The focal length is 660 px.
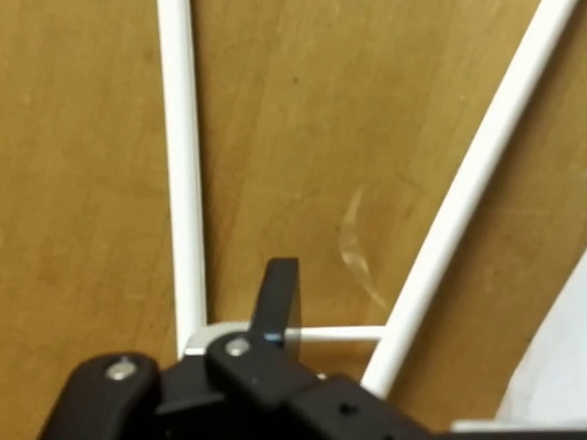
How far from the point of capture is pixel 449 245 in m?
0.169

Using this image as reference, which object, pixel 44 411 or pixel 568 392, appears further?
pixel 44 411

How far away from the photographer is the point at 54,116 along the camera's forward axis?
0.178 metres

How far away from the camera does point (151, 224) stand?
0.180m

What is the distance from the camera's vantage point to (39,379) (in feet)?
0.640

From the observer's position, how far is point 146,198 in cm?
17.9

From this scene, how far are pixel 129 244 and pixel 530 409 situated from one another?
11.8cm

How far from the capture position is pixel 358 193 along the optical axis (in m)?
0.171

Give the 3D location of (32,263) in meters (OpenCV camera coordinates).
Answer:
(-0.071, 0.012, 0.188)

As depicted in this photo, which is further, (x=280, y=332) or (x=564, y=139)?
(x=564, y=139)

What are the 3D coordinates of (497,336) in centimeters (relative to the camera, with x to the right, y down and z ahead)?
(5.5, 3.1, 17.3)

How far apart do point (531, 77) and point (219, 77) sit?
3.10 inches

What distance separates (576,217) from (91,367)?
4.73 inches

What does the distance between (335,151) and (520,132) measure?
0.155 ft

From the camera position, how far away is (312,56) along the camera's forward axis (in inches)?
6.49

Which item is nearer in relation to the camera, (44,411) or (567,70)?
(567,70)

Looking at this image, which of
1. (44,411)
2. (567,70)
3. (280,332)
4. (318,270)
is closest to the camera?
(280,332)

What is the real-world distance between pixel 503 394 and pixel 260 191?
0.086 metres

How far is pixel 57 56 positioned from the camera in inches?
6.85

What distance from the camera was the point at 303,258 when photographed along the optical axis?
177 millimetres

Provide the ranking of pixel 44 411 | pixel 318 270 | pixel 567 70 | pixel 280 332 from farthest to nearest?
1. pixel 44 411
2. pixel 318 270
3. pixel 567 70
4. pixel 280 332

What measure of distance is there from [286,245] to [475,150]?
0.055 m

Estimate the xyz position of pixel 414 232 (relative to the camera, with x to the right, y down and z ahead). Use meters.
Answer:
(0.032, 0.003, 0.171)
